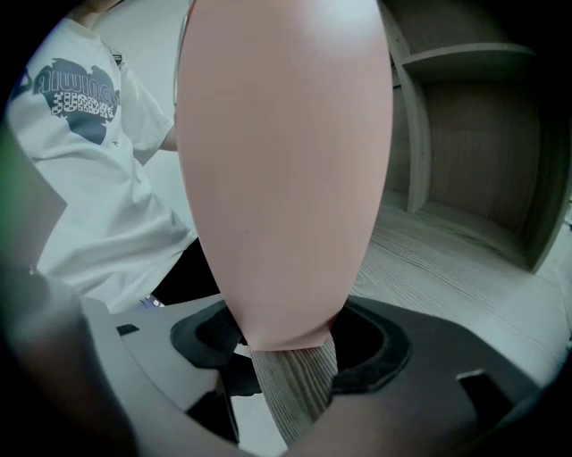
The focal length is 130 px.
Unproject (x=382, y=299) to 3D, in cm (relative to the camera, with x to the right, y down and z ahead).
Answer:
(9.7, 7.3, 11.0)

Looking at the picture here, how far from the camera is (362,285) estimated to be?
0.133 m

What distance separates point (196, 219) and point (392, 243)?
0.228m

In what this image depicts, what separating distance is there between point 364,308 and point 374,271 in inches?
4.24

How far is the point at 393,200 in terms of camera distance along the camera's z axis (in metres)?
0.283

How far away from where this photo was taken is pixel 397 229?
0.188 m

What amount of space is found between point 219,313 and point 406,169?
1.507ft

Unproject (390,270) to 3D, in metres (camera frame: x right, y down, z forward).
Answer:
(0.125, 0.051, 0.135)

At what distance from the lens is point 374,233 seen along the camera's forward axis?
20.0 cm

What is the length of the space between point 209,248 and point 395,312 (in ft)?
0.297

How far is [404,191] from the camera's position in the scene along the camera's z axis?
0.987 feet

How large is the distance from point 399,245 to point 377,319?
0.167 m

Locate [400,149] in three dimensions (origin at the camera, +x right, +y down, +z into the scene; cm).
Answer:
(30.1, -20.6, 26.1)

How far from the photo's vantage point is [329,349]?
0.090 metres

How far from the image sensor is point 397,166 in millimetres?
293

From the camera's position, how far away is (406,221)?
196mm

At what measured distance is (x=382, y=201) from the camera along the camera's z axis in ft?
0.967

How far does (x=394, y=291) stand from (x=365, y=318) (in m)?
0.099
